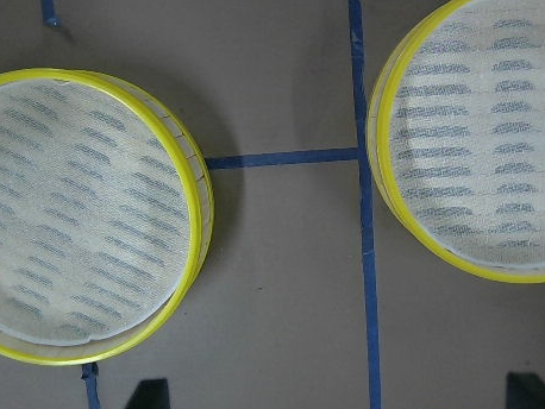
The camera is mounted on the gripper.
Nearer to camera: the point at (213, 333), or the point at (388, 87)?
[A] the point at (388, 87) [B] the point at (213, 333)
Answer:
A
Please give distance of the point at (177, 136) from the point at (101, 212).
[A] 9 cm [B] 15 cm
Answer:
A
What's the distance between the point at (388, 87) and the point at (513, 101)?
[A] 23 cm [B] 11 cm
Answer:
B
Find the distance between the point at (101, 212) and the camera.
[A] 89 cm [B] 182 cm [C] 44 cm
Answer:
C
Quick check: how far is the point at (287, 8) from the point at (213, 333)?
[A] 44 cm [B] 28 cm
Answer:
B
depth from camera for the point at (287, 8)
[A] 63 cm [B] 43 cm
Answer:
B
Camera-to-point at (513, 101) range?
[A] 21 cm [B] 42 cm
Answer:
B
